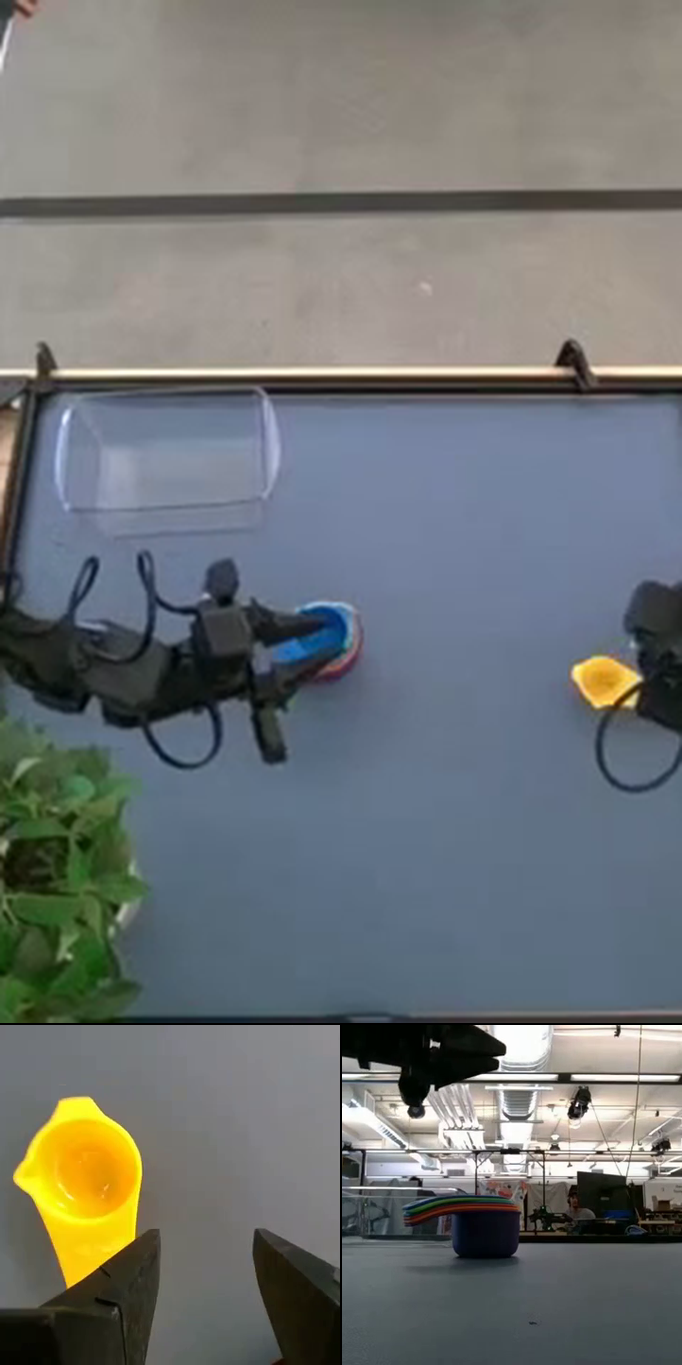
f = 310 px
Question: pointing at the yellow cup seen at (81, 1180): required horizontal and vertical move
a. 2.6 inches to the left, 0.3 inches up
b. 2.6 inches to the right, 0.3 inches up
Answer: a

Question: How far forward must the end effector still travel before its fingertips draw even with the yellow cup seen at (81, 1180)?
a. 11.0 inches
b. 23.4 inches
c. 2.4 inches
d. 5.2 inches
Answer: c

